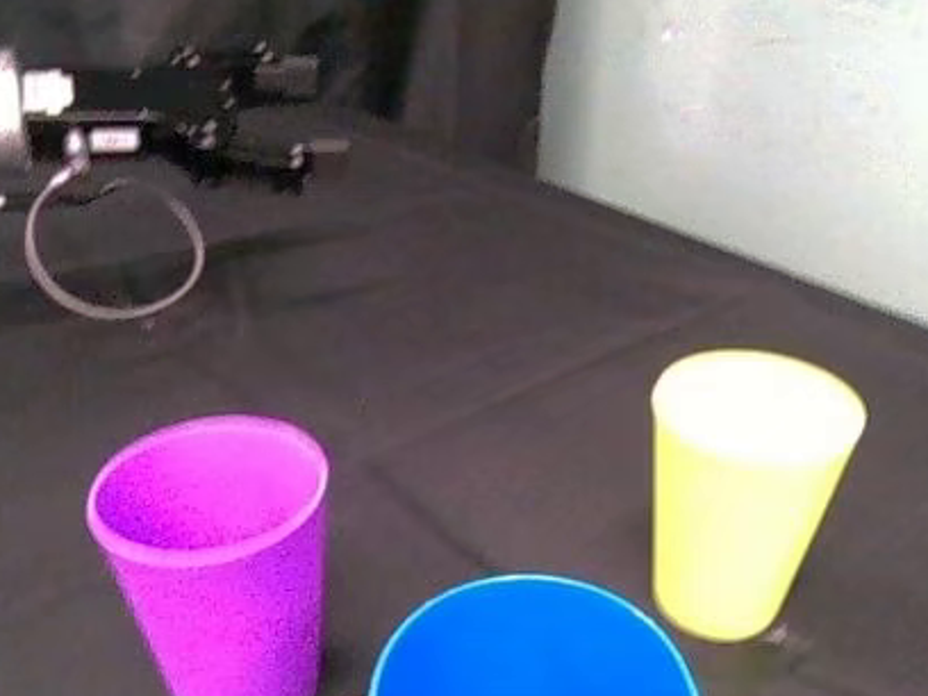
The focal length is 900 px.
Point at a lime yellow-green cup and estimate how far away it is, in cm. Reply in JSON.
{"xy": [758, 428], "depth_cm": 27.1}
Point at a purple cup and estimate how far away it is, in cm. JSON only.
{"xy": [205, 512], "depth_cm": 27.8}
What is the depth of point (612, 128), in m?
1.004
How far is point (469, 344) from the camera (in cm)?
48.8
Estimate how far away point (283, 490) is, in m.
0.272
